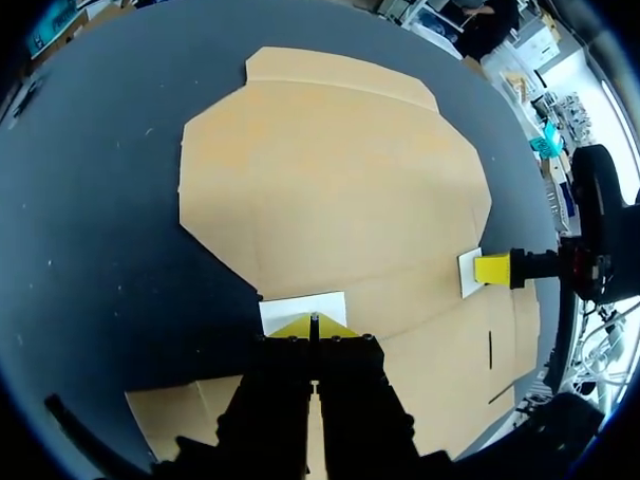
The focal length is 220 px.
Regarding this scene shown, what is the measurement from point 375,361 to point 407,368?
75 millimetres

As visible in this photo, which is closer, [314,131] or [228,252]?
[228,252]

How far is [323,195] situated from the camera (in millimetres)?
121

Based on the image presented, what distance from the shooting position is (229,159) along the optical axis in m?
0.108

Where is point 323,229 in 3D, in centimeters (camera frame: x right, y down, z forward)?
(0.2, -0.5, 11.8)

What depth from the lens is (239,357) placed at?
0.095 metres

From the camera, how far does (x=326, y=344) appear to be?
7.7 centimetres

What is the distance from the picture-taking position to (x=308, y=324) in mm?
97

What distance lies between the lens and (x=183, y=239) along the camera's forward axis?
0.096 meters

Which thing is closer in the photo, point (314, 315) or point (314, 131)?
point (314, 315)

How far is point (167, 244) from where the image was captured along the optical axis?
93mm

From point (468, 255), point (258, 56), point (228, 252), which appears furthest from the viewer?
point (468, 255)

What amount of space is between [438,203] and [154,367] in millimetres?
212

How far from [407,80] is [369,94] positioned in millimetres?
71

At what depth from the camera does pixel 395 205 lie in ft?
0.446

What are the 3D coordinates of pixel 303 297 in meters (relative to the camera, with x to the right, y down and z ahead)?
(-0.008, 0.029, 0.109)

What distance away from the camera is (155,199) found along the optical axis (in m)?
0.094

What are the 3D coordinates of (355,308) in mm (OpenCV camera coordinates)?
(19, 37, 116)

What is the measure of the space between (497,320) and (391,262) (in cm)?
15.4

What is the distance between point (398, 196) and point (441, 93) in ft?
0.615

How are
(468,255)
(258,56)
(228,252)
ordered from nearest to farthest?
(228,252), (258,56), (468,255)

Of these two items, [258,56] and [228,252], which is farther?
[258,56]

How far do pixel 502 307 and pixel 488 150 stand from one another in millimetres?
189
